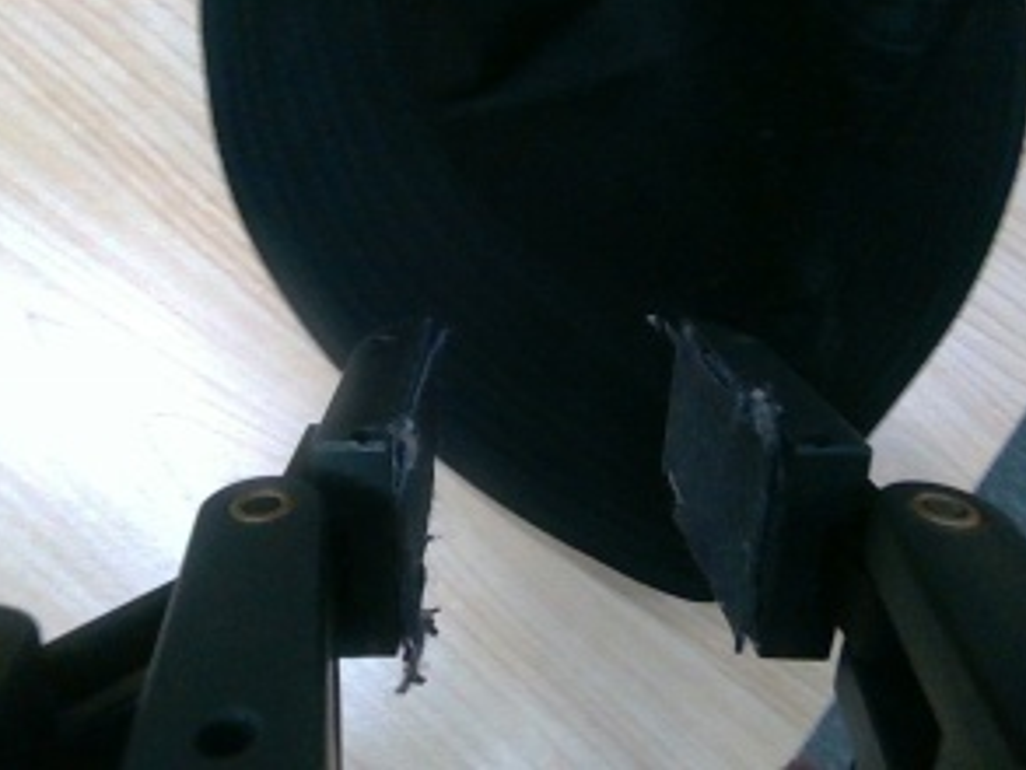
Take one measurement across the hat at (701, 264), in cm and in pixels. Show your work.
True size: about 20.7 cm
Edge pixels: (267, 264), (978, 264)
Apparent size = 978 - 267 = 711 px
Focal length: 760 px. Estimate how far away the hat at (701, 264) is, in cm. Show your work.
Depth = focal length * true size / apparent size = 760 * 20.7 / 711 = 22.1 cm
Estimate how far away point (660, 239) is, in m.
0.217
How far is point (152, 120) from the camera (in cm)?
22.9
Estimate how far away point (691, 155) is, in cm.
21.9
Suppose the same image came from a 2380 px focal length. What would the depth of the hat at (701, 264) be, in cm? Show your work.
Depth = focal length * true size / apparent size = 2380 * 20.7 / 711 = 69.3 cm
